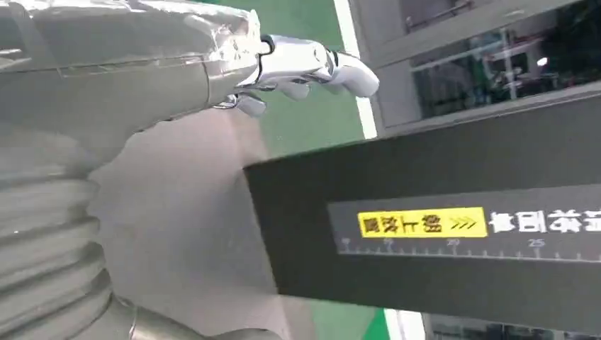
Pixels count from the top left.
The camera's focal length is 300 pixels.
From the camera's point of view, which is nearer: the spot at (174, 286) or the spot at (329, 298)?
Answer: The spot at (174, 286)
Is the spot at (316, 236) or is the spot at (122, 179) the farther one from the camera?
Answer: The spot at (316, 236)
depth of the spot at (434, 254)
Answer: ~0.238 meters
